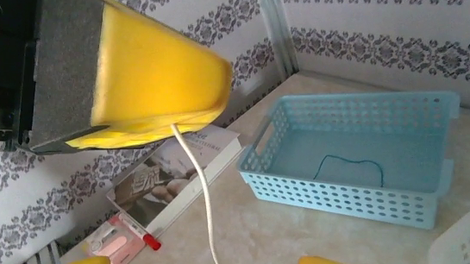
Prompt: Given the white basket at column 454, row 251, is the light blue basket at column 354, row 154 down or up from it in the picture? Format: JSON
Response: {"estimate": "up"}

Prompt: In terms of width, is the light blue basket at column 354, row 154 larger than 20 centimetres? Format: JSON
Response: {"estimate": true}

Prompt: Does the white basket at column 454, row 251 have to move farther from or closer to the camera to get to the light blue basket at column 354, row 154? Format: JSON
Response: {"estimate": "farther"}

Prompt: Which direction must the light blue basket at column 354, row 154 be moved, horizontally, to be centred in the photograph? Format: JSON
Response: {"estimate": "left"}

